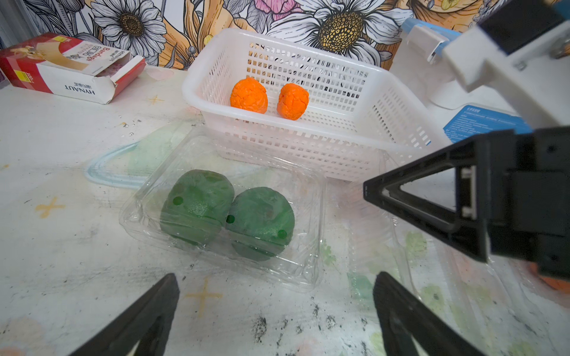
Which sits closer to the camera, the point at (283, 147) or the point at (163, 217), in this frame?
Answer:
the point at (163, 217)
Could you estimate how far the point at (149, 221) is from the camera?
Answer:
0.219 metres
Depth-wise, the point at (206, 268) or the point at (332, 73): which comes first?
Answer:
the point at (206, 268)
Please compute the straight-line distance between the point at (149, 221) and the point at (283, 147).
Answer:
0.173 metres
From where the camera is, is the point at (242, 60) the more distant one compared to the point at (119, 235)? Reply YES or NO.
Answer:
YES
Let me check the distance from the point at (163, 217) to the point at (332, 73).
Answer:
0.392 metres
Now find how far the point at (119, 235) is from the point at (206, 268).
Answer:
0.094 metres
